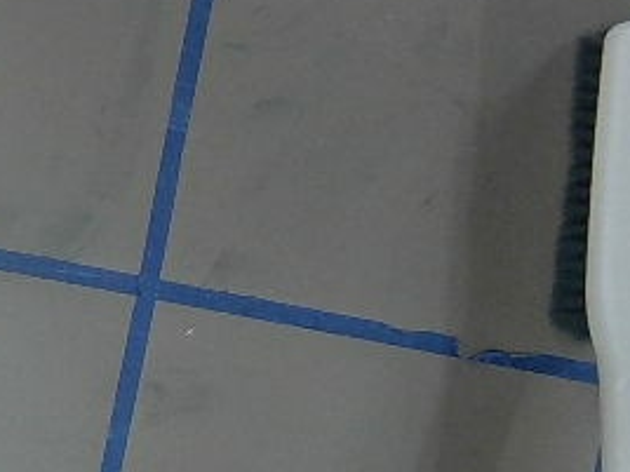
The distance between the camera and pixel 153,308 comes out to 51.6 cm.
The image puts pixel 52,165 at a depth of 50.8 cm.
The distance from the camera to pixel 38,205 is 50.7 cm.
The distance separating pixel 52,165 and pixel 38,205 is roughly 2.0 cm.
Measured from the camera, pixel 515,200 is 54.4 cm away.
